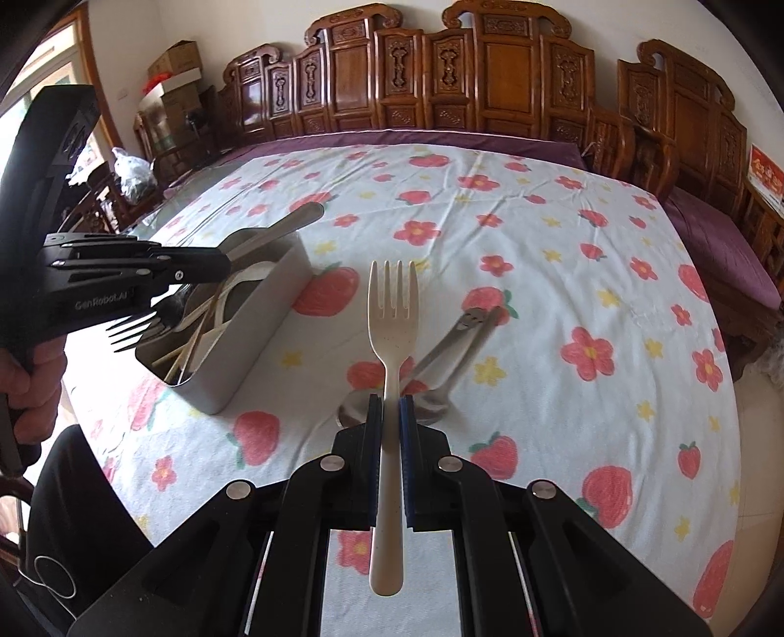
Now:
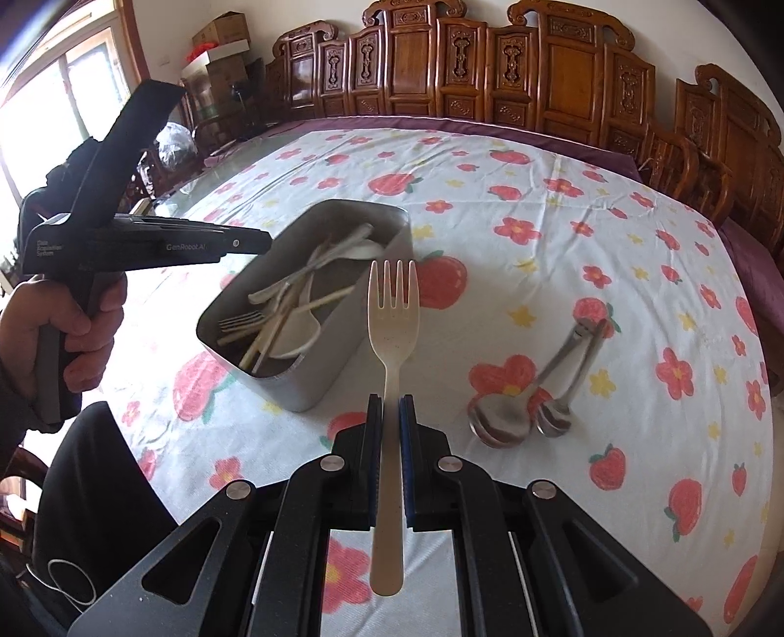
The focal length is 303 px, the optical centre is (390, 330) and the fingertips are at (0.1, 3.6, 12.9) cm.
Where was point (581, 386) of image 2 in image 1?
[463, 375]
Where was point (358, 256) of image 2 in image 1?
[257, 277]
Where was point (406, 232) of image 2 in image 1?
[299, 250]
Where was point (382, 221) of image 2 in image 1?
[277, 244]
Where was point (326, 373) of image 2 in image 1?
[228, 379]
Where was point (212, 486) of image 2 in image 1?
[154, 481]
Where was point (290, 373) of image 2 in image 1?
[194, 380]
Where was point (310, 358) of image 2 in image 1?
[211, 367]
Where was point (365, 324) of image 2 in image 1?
[265, 334]
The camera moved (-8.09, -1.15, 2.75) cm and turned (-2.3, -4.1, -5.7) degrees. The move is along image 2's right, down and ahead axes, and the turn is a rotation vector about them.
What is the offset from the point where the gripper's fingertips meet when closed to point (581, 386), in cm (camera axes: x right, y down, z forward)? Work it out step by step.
In image 1: (463, 375)
Lens distortion: too large to triangulate
Estimated depth ≈ 20.2 cm
Right of the camera ≈ 15.1 cm
Down from the camera ≈ 4.4 cm
From the fingertips = (right, down, depth) - fingertips = (15.1, 4.4, 20.2) - (0.1, 3.6, 12.9) = (15.0, 0.8, 7.3) cm
Between the fingers? no
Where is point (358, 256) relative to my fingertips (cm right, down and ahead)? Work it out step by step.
In image 1: (257, 277)
Lens distortion: too large to triangulate
Estimated depth ≈ 29.3 cm
Right of the camera ≈ -3.2 cm
Down from the camera ≈ -7.4 cm
From the fingertips = (right, down, depth) - fingertips = (-3.2, -7.4, 29.3) - (0.1, 3.6, 12.9) = (-3.3, -11.0, 16.4) cm
Between the fingers? no
